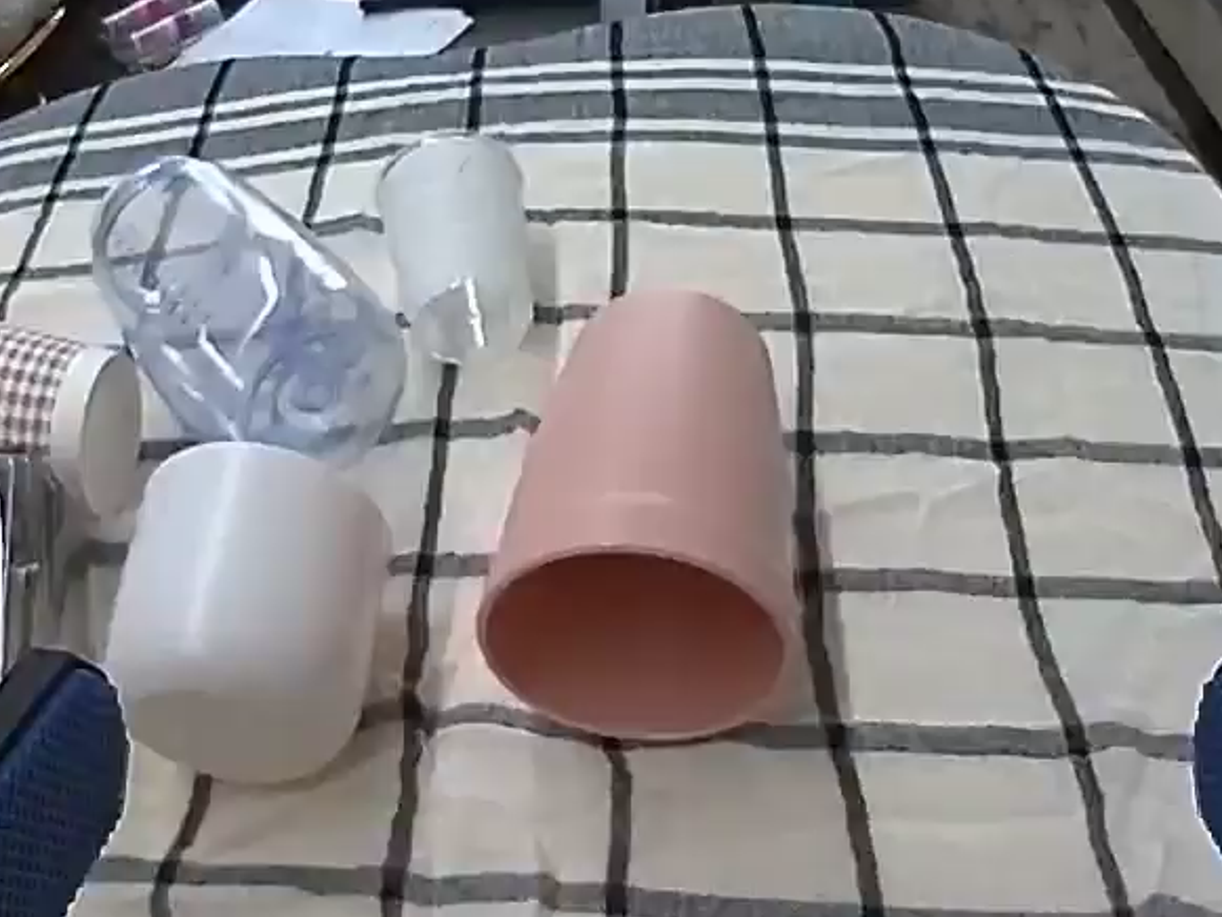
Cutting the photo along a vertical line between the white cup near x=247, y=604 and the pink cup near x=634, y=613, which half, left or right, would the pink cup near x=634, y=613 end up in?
right

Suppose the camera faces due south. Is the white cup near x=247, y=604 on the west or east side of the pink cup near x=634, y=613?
east

